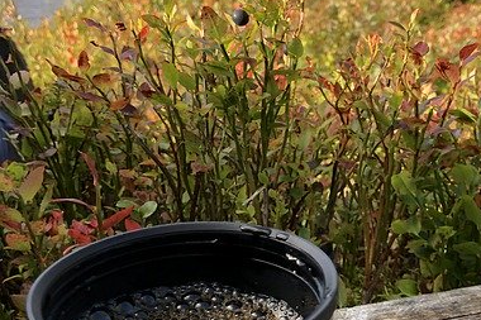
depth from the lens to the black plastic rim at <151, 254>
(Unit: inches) About 12.0 in.
